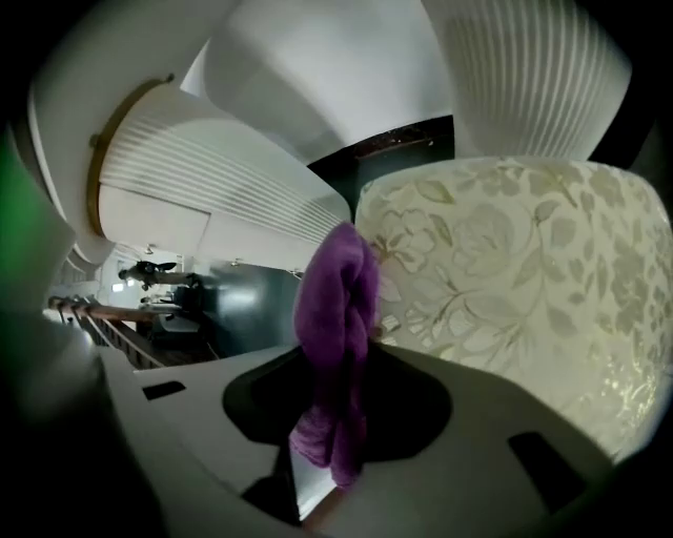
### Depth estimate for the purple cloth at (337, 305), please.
80 mm.

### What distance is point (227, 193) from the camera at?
268 mm.

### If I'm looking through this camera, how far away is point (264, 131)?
509 mm.

